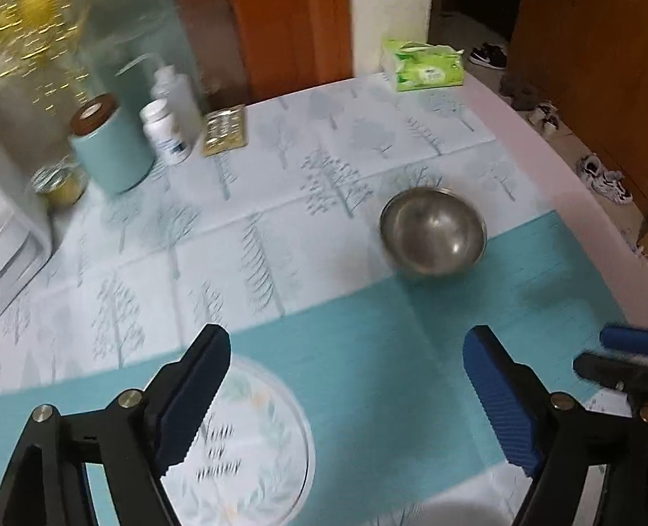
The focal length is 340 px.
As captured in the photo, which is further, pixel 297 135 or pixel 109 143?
pixel 297 135

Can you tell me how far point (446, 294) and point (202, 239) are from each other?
29.4 centimetres

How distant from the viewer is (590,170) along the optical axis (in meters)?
1.215

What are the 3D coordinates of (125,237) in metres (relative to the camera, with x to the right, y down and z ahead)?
(-0.279, -0.031, 0.422)

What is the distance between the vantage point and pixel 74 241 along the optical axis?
16.90 inches

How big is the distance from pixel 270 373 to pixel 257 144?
1.083 feet

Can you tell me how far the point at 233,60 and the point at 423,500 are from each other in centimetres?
66.3

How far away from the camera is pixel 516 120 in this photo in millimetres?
471

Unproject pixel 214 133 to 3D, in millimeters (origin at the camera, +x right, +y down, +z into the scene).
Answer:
(-178, -204, 498)

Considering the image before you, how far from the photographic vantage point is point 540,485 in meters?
0.048

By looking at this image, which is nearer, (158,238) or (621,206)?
(158,238)

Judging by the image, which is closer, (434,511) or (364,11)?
(434,511)

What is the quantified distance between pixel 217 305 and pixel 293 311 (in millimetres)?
85

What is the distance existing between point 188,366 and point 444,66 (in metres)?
0.600

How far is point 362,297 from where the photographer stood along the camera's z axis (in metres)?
0.353

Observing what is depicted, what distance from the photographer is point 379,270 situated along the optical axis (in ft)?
1.202

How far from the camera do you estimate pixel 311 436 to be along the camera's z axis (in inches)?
11.42

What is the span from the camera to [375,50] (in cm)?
52.7

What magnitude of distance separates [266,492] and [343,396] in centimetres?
12.2

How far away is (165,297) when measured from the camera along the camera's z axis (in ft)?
1.222

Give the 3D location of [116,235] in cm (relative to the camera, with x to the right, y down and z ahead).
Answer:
(-29.8, -3.4, 42.5)

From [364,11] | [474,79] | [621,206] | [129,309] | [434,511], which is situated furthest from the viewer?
[621,206]

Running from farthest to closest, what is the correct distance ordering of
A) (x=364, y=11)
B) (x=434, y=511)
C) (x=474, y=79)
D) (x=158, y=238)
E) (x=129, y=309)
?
(x=474, y=79), (x=364, y=11), (x=158, y=238), (x=129, y=309), (x=434, y=511)
